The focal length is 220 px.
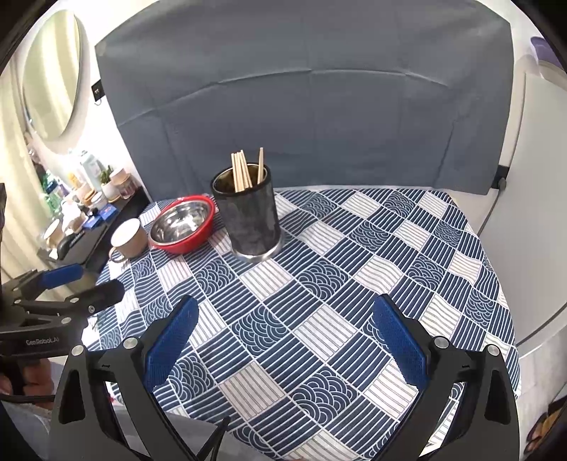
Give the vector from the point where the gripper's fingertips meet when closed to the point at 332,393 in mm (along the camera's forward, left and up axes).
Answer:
(113, -70, -184)

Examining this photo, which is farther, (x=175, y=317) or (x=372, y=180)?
(x=372, y=180)

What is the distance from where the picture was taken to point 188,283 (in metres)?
0.41

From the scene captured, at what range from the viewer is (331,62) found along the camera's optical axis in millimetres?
336

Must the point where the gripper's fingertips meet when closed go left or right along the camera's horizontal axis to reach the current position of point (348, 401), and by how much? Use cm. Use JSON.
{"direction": "right", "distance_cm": 9.1}

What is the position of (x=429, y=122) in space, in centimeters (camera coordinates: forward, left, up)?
(38.6, -35.6, 27.6)

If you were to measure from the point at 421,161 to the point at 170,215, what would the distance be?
0.68 m

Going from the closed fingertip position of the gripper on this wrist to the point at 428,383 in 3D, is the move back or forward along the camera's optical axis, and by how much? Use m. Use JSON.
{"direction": "back", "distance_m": 0.083}

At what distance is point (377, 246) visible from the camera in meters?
0.42

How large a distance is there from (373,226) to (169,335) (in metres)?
0.46

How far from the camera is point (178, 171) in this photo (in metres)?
0.58

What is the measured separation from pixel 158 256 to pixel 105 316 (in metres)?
0.21

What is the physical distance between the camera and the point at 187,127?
18.68 inches

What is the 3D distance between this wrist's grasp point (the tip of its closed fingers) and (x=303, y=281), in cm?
26.3

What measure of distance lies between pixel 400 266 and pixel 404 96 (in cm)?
37.4

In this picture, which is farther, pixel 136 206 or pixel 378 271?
pixel 136 206

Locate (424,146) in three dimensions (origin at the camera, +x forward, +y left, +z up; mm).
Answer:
(434, -361, 230)

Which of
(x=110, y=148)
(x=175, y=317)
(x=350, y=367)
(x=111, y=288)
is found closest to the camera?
(x=175, y=317)

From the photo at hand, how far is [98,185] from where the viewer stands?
1.861 feet

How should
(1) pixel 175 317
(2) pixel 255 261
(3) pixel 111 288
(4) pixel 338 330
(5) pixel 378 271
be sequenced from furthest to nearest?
(2) pixel 255 261 > (5) pixel 378 271 > (4) pixel 338 330 > (3) pixel 111 288 > (1) pixel 175 317

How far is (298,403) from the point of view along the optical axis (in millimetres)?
239

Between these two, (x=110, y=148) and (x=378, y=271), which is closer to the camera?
(x=378, y=271)

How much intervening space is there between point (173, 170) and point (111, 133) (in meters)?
0.28

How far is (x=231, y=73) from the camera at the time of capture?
0.37m

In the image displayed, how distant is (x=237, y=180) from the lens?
0.40 metres

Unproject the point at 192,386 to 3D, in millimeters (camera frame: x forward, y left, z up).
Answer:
(264, 142, -238)

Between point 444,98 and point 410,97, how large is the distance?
0.10 m
